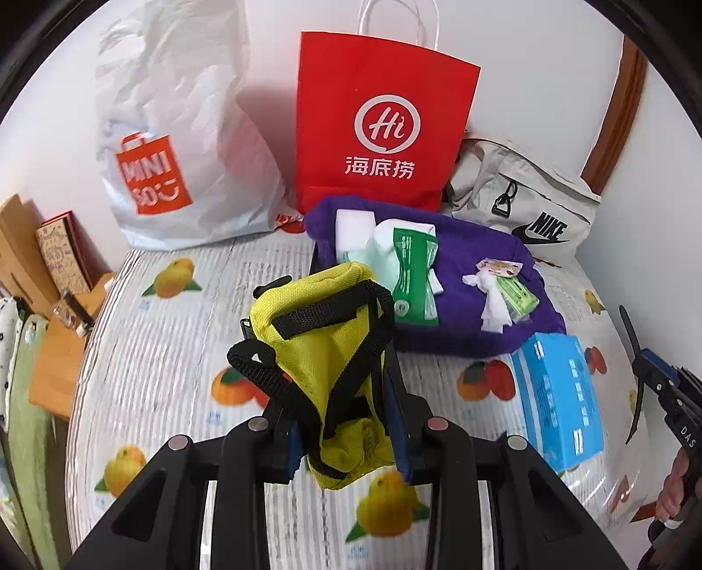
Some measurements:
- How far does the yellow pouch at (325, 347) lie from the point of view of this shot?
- Estimated at 10.7 centimetres.
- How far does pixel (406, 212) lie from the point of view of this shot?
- Estimated at 37.6 centimetres.
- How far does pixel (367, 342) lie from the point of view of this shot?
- Estimated at 10.9 centimetres.
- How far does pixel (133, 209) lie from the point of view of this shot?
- Estimated at 23.8 centimetres.
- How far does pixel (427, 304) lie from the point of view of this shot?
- Estimated at 26.9 centimetres.
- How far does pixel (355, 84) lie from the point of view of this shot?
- Estimated at 23.6 centimetres.
